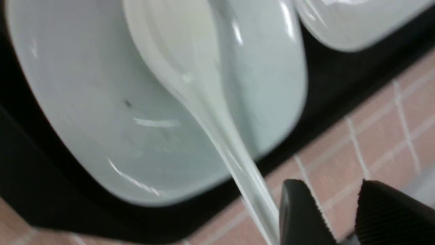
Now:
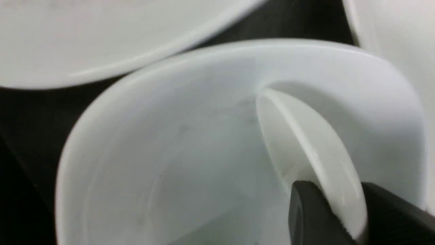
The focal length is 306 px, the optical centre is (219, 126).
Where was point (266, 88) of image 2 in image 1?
out of view
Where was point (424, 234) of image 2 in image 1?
on the gripper
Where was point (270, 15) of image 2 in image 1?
out of view
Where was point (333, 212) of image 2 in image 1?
on the gripper
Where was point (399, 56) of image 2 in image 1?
out of view
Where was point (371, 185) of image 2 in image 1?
on the gripper
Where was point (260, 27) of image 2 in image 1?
out of view
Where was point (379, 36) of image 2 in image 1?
out of view
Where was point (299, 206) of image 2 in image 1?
on the gripper
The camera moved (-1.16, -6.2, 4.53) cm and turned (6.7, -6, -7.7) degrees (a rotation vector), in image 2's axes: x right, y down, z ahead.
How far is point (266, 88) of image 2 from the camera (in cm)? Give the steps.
Same point in image 1: out of view, so can't triangulate
Depth ≈ 11.1 cm
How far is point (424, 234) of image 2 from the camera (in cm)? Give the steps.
Same point in image 1: it moves with the camera, so can't triangulate
Depth ≈ 8.5 cm
